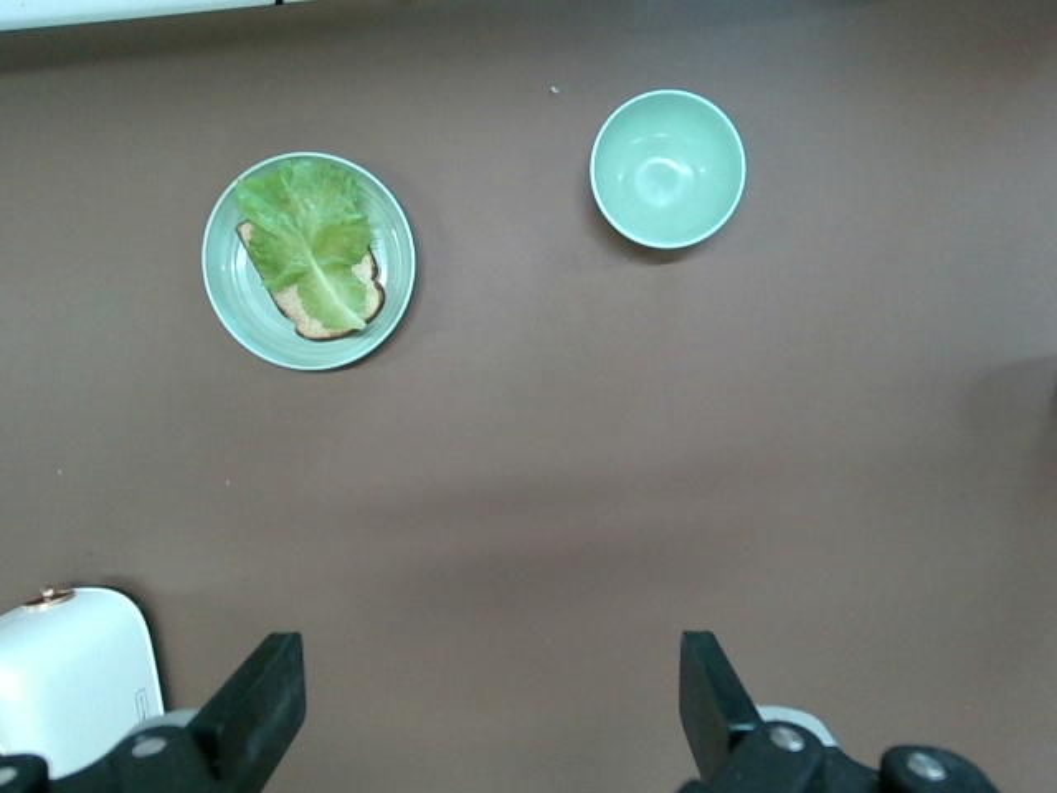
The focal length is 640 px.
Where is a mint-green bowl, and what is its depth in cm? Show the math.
Pixel: (669, 152)
Endpoints: (612, 113), (722, 223)
Size in pixels = √((722 − 612)² + (223 − 113)²) = 156 px
Actual size ≈ 13.6 cm
Depth = focal length × actual size ÷ size in pixels = 640 × 13.6 ÷ 156 = 55.8 cm
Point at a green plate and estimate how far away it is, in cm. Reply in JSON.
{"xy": [240, 298], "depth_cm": 60.2}
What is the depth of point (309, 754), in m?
0.653
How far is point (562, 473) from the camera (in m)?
0.626
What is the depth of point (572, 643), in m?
0.640
